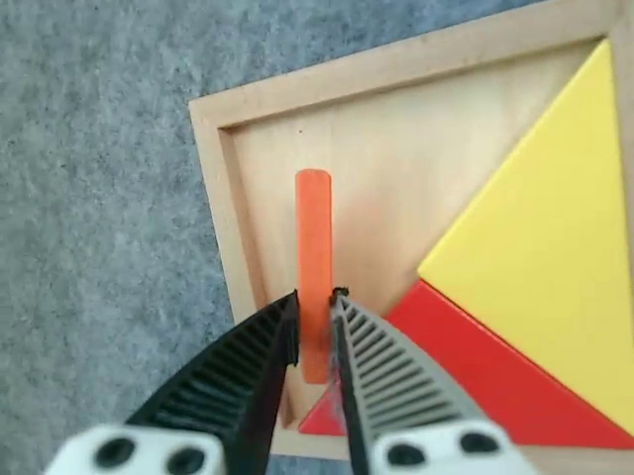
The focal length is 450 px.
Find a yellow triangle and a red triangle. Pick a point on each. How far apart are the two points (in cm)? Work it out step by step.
Yellow triangle: at (544, 228), depth ≈ 11.2 cm
Red triangle: at (475, 366), depth ≈ 12.5 cm
Gap across the image ≈ 4.0 cm
Depth gap = 12.5 - 11.2 = 1.3 cm
Straight-line distance = √(gap across the image² + depth gap²) = √(4.0² + 1.3²) = 4.2 cm
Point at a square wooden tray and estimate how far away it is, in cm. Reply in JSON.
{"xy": [213, 196], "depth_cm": 14.5}
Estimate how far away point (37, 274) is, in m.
0.191
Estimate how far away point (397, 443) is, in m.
0.074
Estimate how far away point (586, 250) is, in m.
0.109
